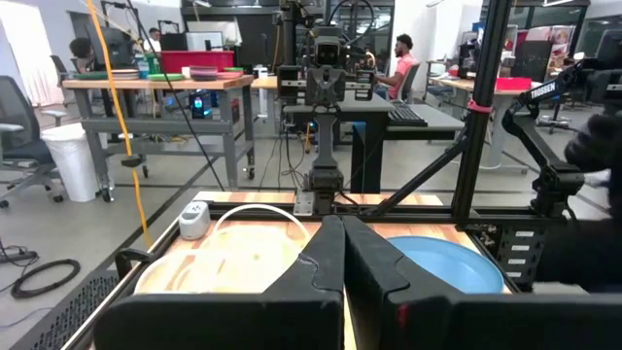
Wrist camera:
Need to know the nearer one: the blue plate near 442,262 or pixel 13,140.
The blue plate near 442,262 is closer to the camera.
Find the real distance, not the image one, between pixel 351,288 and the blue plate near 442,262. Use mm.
It's about 690 mm.
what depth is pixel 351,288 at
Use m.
Close to 0.089 m.
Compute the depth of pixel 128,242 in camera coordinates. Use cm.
Roughly 219.4 cm.
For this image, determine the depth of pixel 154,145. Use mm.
3120 mm.
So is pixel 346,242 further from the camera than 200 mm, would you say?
No
